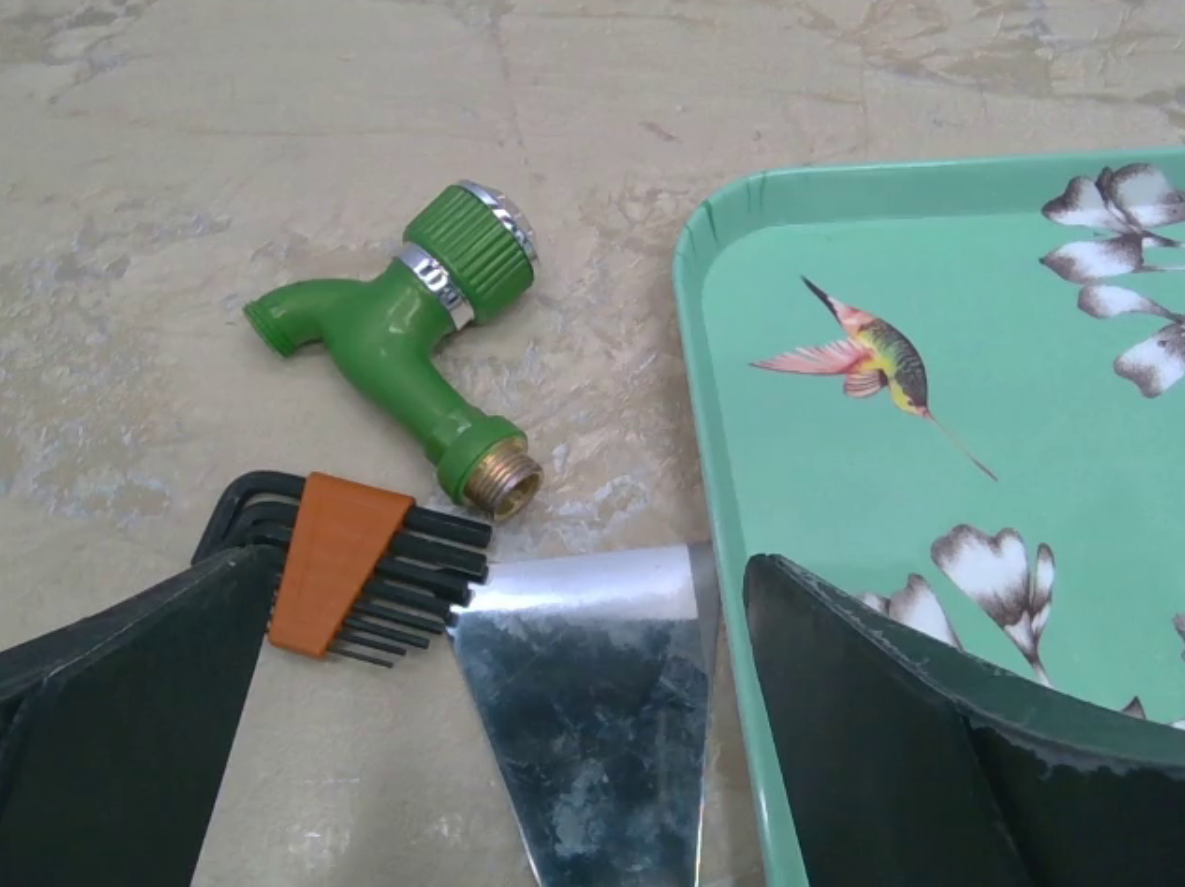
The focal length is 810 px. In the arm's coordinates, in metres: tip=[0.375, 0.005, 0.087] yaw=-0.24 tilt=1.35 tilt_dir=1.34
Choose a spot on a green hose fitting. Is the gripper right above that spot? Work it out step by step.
Green hose fitting: at (459, 274)
Spot straight below the gripper: (524, 670)
Gap right in the picture ≈ -0.018 m
Gap up in the picture ≈ 0.106 m
Picture right, in the arm's axes = (cos(yaw), sin(yaw)) = (cos(-0.24), sin(-0.24)) = (0.971, -0.238)
Picture up, in the arm's axes = (-sin(yaw), cos(yaw)) = (0.238, 0.971)
Move = gap right × picture right + gap up × picture up = -0.018 × (0.971, -0.238) + 0.106 × (0.238, 0.971) = (0.008, 0.107) m
Goal = tip + move = (0.375, 0.005) + (0.008, 0.107) = (0.383, 0.112) m
Length of the move = √(0.008² + 0.107²) = 0.107 m
Lined up (within 0.02 m)? 0.107 ≥ 0.02, so no
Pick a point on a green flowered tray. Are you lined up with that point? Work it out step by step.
Green flowered tray: at (1004, 339)
Spot straight below the gripper: (524, 670)
Gap right in the picture ≈ 0.150 m
Gap up in the picture ≈ 0.098 m
Picture right, in the arm's axes = (cos(yaw), sin(yaw)) = (cos(-0.24), sin(-0.24)) = (0.971, -0.238)
Picture up, in the arm's axes = (-sin(yaw), cos(yaw)) = (0.238, 0.971)
Move = gap right × picture right + gap up × picture up = 0.150 × (0.971, -0.238) + 0.098 × (0.238, 0.971) = (0.169, 0.059) m
Goal = tip + move = (0.375, 0.005) + (0.169, 0.059) = (0.544, 0.064) m
Length of the move = √(0.169² + 0.059²) = 0.179 m
Lined up (within 0.02 m)? 0.179 ≥ 0.02, so no
